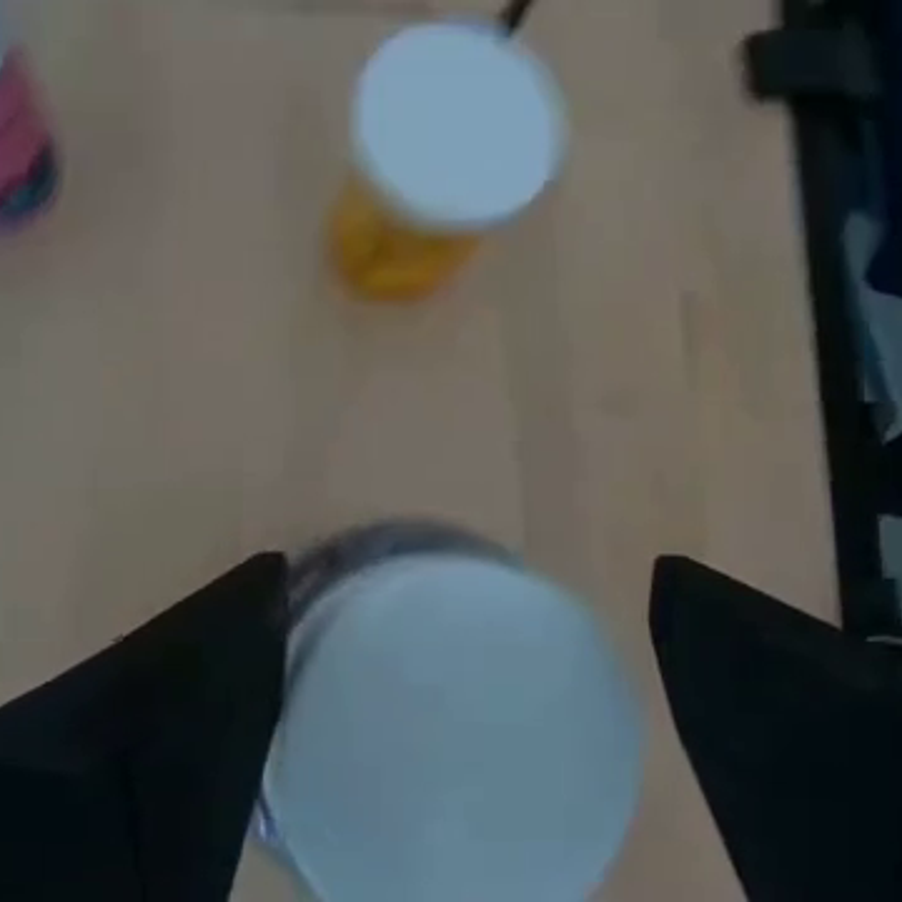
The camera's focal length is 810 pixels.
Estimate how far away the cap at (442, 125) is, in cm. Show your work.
Actual span ≈ 4.7 cm
Edges: (352, 125), (565, 125)
Span in the image = 565 - 352 = 213 px
Depth = focal length * actual span / span in the image = 810 * 4.7 / 213 = 17.9 cm
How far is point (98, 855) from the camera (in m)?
0.05
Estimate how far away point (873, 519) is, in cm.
30.6
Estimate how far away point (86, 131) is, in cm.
22.1
